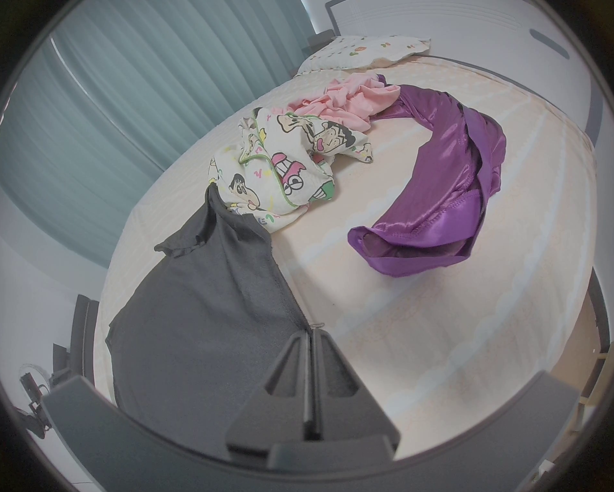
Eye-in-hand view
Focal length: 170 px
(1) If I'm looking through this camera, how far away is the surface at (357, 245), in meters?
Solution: It's about 0.120 m away.
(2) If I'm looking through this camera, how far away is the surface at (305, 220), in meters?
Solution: It's about 0.195 m away.
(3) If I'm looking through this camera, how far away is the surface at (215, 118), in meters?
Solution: It's about 1.020 m away.
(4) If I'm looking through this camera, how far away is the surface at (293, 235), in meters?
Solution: It's about 0.191 m away.
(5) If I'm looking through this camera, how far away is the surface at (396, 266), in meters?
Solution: It's about 0.114 m away.
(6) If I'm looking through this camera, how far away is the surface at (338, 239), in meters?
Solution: It's about 0.168 m away.
